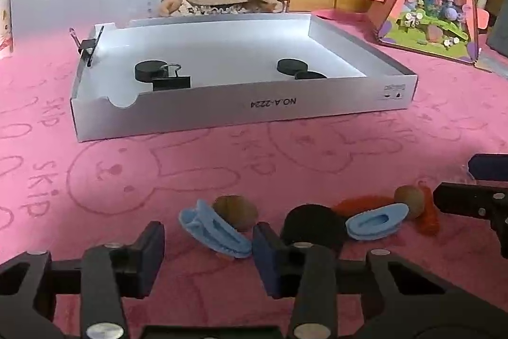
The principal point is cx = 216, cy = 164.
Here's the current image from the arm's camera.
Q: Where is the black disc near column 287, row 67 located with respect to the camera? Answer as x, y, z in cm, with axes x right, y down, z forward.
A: (8.1, -8.2, 36.5)
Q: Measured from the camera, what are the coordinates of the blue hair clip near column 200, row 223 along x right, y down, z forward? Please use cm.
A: (-0.5, 3.9, 17.2)
